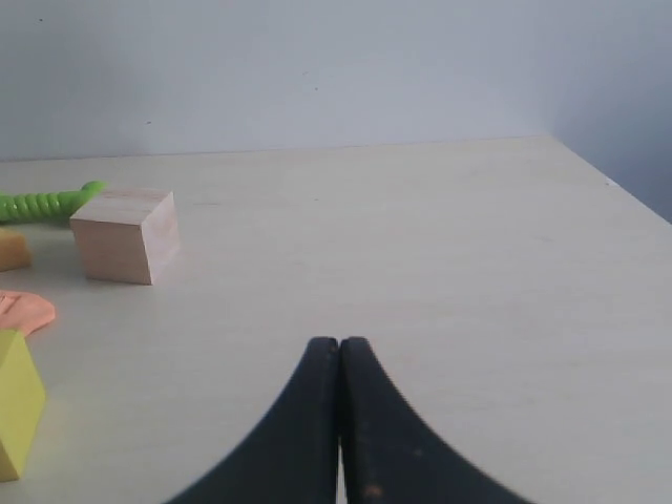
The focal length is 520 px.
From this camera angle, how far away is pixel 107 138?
0.653 meters

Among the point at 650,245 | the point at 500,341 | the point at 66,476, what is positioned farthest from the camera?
the point at 650,245

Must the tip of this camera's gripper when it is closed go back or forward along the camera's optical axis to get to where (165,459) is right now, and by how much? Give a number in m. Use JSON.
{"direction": "forward", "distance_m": 0.183}

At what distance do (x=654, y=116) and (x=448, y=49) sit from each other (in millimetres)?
327

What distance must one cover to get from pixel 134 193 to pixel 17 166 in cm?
28.6

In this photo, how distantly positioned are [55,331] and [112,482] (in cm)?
14.8

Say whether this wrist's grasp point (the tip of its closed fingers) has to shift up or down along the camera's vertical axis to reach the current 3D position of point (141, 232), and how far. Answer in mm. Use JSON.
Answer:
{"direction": "up", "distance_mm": 33}

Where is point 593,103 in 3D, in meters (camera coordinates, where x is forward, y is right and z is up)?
(0.713, 0.354, 0.175)

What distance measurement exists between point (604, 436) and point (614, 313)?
0.127m

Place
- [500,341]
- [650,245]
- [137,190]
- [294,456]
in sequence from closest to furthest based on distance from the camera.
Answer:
[294,456]
[500,341]
[137,190]
[650,245]

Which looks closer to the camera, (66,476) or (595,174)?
(66,476)

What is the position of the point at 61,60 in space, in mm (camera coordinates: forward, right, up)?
(598, -312, 195)

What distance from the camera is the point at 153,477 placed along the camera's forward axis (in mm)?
294

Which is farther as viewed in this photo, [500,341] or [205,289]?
[205,289]

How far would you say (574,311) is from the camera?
415 millimetres

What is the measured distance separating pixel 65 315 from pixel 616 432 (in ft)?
1.300

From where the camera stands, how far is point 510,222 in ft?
1.745

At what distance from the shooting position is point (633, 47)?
677 mm

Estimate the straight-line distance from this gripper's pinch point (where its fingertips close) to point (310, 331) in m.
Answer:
0.277

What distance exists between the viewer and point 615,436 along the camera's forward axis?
0.316 metres

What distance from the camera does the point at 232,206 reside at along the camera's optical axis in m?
0.557

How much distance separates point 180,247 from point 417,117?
0.367 metres

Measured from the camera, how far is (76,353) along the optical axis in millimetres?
374

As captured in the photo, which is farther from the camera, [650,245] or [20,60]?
[20,60]

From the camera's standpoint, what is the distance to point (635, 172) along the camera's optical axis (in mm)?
783

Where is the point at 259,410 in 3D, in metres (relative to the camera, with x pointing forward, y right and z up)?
(0.332, -0.047, -0.114)

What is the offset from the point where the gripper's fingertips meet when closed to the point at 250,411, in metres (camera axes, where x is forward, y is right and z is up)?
(0.211, -0.055, -0.081)
